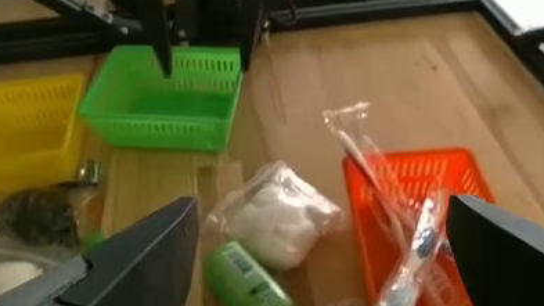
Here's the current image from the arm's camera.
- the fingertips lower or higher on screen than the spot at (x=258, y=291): Higher
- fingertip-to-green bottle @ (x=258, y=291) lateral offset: Left 1.3 in
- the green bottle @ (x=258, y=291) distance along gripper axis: 6.7 in
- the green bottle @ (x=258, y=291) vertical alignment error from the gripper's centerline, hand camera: Down 6.6 in
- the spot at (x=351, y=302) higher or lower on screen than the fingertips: Lower
